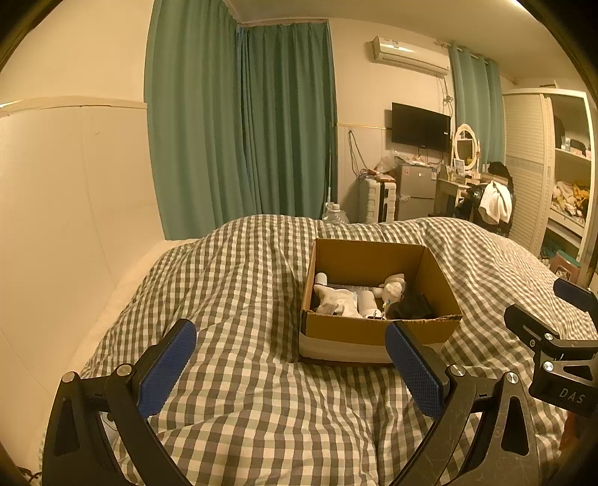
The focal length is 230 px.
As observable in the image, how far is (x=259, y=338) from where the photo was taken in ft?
0.96

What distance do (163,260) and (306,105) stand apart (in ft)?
7.16

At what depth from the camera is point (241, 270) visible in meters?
0.41

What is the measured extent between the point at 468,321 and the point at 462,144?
269.5 cm

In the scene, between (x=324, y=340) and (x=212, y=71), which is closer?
(x=324, y=340)

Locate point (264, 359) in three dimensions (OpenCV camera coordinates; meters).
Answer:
(-0.032, 0.125, 0.256)

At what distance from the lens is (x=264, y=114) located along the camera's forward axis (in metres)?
2.05

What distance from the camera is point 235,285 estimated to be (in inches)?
14.72

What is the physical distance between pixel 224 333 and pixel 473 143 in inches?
118.80

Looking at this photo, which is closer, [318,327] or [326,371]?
[318,327]

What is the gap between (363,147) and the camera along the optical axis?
82.30 inches

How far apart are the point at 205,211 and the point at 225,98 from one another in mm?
1013

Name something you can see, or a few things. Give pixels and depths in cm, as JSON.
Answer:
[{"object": "checked duvet", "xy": [239, 292], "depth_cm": 36.1}, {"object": "cardboard box", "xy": [373, 330], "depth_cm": 25.4}]

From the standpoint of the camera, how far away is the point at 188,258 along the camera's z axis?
443 millimetres

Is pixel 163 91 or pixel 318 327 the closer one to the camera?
pixel 318 327

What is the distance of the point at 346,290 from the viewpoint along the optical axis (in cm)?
37.5

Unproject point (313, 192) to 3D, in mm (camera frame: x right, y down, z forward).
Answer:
(242, -682, 2390)

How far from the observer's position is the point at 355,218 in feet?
7.86
